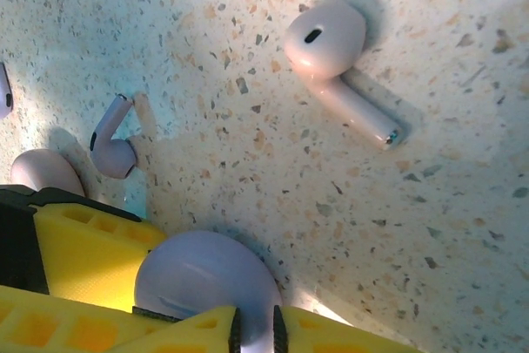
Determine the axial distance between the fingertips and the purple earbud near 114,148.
Approximately 2 in.
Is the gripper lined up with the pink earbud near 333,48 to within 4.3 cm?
No.
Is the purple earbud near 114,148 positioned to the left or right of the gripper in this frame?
Left.
